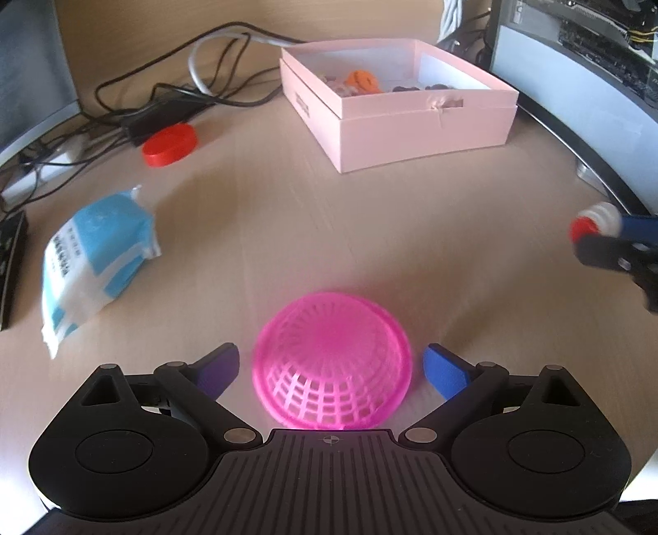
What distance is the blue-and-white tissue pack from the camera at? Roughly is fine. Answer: 15 centimetres.
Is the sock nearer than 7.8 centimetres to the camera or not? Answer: I'd need a view that shows the sock, and this one doesn't.
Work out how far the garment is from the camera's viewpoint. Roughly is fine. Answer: I can't spot any garment.
